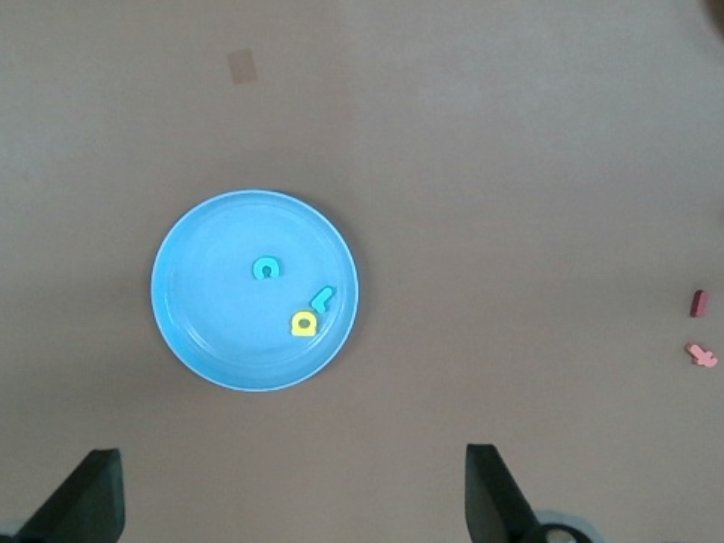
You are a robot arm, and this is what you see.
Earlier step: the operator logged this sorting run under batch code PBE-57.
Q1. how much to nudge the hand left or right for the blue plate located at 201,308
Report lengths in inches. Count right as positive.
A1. -4.8

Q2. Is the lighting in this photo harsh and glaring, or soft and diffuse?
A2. Soft and diffuse

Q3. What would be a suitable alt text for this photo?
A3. A blue plate holding small colourful pieces sits on a plain greyish-brown surface, with two more small pieces off to the right.

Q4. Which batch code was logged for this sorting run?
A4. PBE-57

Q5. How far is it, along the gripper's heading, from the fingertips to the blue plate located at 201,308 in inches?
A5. 16.1

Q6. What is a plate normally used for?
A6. Serving or holding food

